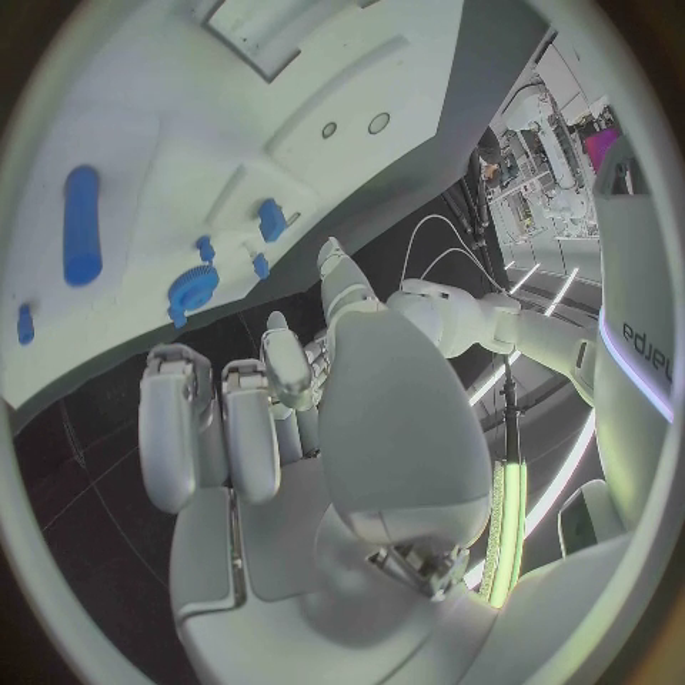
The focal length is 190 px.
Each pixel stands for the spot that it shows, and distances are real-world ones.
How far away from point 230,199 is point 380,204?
32.1 cm

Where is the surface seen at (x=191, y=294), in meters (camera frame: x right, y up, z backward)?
(-0.156, 0.041, -0.171)

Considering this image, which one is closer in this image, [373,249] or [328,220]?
[328,220]

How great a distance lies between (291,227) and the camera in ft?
0.744

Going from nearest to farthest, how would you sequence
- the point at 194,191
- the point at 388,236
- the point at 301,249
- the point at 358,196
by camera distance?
the point at 194,191 < the point at 358,196 < the point at 301,249 < the point at 388,236

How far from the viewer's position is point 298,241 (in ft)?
0.985

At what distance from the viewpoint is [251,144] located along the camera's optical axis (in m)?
0.091

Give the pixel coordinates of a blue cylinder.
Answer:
(80, 223)

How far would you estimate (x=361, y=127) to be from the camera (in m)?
0.119

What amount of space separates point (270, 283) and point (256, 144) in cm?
33.0

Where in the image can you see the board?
[143,127]

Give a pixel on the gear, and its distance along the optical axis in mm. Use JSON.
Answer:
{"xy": [186, 290], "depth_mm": 165}

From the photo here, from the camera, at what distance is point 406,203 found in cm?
43.6

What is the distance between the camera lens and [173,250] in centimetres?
12.0

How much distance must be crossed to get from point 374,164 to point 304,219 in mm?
102

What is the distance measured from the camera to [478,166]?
42.1 centimetres

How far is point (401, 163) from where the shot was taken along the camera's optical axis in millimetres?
221

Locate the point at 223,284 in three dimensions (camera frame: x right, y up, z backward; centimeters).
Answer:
(-16.7, 6.8, -25.2)

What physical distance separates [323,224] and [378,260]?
0.449m

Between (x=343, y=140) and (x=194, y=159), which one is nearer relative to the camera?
(x=194, y=159)
